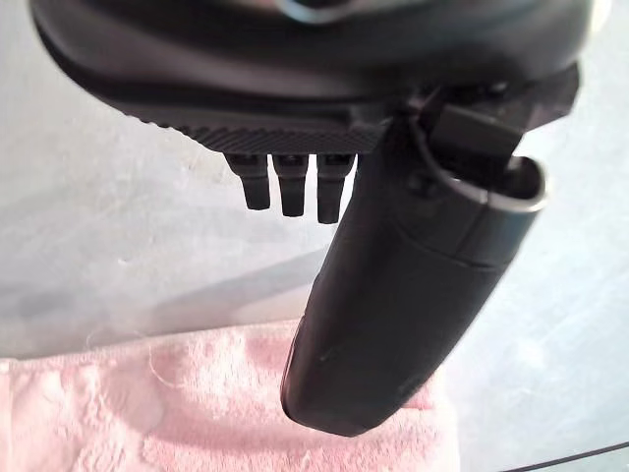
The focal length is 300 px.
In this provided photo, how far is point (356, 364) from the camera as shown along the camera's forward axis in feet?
0.23

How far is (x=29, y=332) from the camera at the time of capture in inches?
9.30

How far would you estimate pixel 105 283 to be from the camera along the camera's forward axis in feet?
0.79

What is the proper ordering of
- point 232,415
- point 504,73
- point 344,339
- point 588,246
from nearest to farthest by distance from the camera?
point 504,73
point 344,339
point 232,415
point 588,246

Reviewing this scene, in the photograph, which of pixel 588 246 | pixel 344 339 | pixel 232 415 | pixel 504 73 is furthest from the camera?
pixel 588 246

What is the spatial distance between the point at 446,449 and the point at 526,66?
8.96 inches

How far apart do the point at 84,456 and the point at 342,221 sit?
0.700ft

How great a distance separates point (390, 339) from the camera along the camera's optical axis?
0.06 meters

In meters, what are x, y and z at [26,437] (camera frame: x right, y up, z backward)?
(-0.166, -0.110, -0.166)

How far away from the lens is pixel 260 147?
7.2 centimetres

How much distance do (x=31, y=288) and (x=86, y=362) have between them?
0.10 meters

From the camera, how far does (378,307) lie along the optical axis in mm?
59

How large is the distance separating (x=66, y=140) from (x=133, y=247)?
101mm

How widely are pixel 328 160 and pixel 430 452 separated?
0.20m

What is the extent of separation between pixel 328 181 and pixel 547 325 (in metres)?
0.27

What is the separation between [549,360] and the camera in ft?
0.92

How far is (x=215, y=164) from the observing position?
0.822ft

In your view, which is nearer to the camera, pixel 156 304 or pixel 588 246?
pixel 156 304

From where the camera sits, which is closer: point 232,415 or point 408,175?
point 408,175

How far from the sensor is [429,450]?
0.632ft

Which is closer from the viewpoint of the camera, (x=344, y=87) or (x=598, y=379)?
(x=344, y=87)

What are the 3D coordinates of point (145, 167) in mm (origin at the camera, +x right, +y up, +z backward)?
(-140, 64, -245)

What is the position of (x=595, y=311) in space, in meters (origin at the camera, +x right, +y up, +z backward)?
(0.270, -0.063, -0.285)
